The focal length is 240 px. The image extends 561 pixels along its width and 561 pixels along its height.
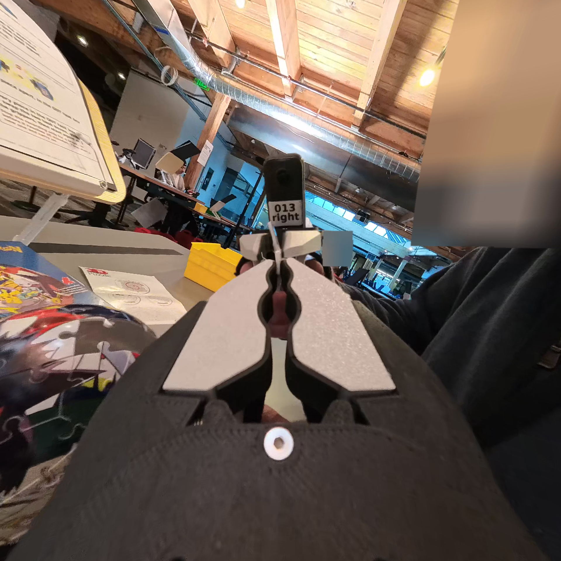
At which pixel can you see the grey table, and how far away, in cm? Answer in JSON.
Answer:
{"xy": [106, 240], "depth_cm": 67.0}

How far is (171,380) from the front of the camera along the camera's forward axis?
0.065 meters

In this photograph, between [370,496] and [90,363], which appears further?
[90,363]

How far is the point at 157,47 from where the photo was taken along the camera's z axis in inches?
164.74

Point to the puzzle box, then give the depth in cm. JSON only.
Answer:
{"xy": [24, 282], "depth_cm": 26.9}

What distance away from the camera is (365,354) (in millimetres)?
72

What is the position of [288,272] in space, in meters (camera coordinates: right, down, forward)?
(0.004, -0.004, 0.114)

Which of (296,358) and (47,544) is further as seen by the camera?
(296,358)

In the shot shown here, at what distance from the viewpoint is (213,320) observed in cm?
8.5

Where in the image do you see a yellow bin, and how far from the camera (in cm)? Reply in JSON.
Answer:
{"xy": [212, 267], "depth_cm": 65.6}

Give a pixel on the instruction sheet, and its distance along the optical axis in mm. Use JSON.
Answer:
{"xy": [133, 291], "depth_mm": 472}

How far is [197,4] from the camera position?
9.875ft

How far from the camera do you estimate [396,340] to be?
0.077 meters

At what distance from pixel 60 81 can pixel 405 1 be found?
3.231 m

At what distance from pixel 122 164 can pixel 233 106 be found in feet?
11.520

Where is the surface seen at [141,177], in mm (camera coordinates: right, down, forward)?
(-1344, -995, 2281)

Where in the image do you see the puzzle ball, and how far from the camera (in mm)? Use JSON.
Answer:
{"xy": [60, 349], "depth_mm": 122}

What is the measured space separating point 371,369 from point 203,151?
509.4 cm

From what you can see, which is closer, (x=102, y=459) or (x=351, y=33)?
(x=102, y=459)

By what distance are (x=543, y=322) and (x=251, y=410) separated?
31.3cm

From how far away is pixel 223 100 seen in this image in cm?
415.7

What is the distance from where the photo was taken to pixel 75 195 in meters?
0.349
